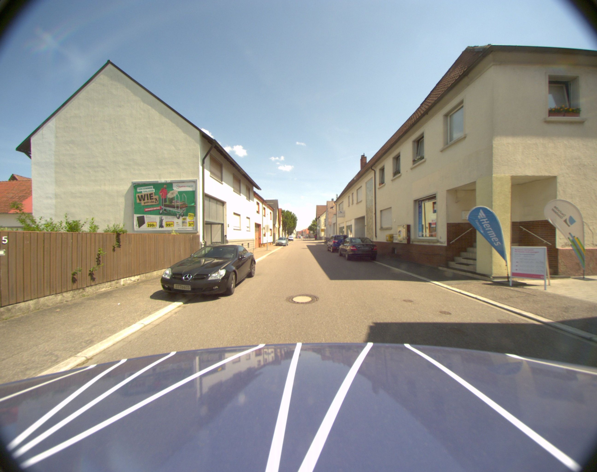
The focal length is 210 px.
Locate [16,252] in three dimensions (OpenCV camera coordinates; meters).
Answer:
(-5.39, 0.27, 3.99)

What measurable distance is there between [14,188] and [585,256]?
131 feet

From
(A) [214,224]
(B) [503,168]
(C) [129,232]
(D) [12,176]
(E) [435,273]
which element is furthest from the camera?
(D) [12,176]

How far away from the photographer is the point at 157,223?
1139 centimetres

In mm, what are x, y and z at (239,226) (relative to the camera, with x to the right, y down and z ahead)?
(-5326, -1037, 18535)

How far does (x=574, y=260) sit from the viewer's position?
21.3ft

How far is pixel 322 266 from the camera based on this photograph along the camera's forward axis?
37.0ft

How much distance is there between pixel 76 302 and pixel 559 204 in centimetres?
1336

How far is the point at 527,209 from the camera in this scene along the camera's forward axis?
24.1ft

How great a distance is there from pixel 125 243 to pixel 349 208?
22493mm

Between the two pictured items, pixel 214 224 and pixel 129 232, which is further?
pixel 214 224

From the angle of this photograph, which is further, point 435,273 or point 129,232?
point 129,232

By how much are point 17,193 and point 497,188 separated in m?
36.1

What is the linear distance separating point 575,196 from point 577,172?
77 cm

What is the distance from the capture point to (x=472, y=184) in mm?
7218

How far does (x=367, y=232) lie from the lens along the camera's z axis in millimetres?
18894

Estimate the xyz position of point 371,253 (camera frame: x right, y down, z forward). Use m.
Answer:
(4.11, 0.87, 12.06)

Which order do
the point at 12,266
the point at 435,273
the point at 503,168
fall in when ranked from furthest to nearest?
the point at 435,273
the point at 503,168
the point at 12,266

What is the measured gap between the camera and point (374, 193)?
16.7m

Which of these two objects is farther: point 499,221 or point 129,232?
point 129,232

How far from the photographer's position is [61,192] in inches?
469

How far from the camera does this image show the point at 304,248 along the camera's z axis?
88.9 ft

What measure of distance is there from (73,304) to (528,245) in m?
13.6
